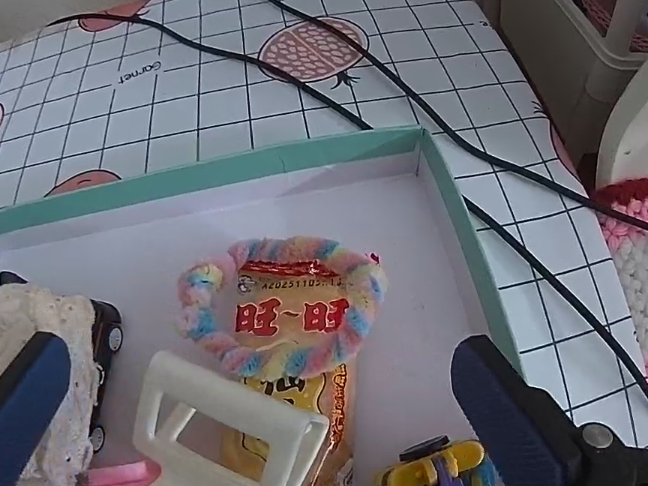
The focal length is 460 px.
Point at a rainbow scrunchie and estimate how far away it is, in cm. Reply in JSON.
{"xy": [362, 280], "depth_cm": 14.6}
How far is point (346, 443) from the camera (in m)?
0.136
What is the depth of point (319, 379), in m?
0.140
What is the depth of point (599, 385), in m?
0.139
